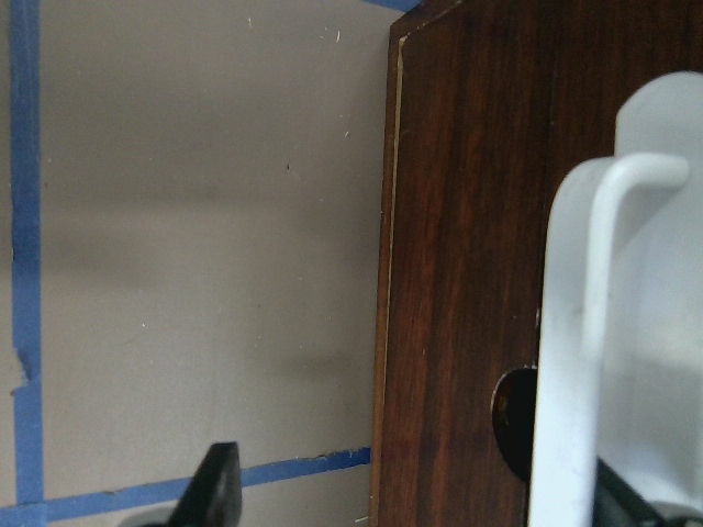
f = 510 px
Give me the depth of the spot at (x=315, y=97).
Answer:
approximately 25.1 cm
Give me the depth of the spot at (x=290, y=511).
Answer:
approximately 26.1 cm
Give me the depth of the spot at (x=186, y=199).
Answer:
approximately 22.7 cm
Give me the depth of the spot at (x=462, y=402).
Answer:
approximately 20.7 cm
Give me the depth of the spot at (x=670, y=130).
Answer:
approximately 12.9 cm
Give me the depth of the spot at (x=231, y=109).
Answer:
approximately 23.3 cm
